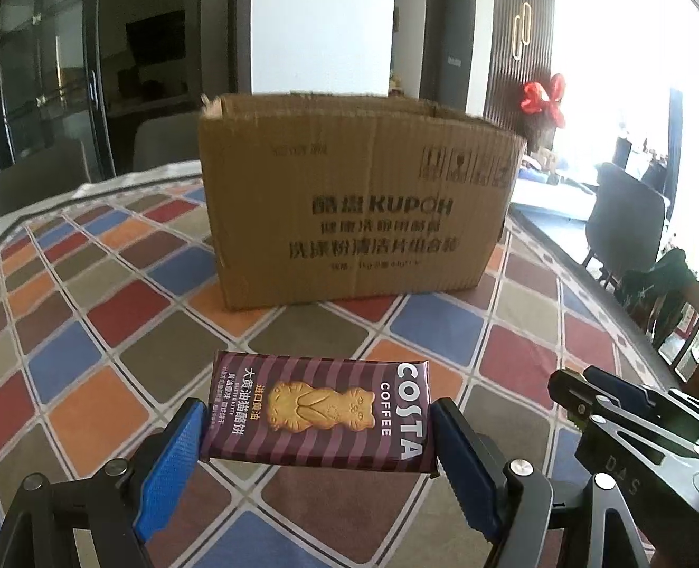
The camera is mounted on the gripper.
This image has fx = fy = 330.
What is the distance between the camera and the open cardboard box seen at [358, 200]? -> The camera is 20.9 centimeters from the open cardboard box seen at [358, 200].
how much farther is the spot at pixel [537, 85] compared to the spot at pixel [400, 391] -> 179.0 centimeters.
Would you say the spot at pixel [341, 176] or the biscuit packet seen at [318, 413] is farther from the camera? -> The spot at pixel [341, 176] is further away.
Which is closest to the camera between the spot at pixel [282, 145] and the spot at pixel [220, 494]? -> That's the spot at pixel [220, 494].
I want to know how far the spot at pixel [169, 313] is from the camera. -> Approximately 23.8 centimeters.
How far off is the spot at pixel [553, 158] from whoever took this picture? -> The spot at pixel [553, 158] sits about 221.7 centimeters away.
How much is the distance from the open cardboard box seen at [358, 200] to the biscuit packet seen at [318, 413]? -> About 14.5 centimeters apart.
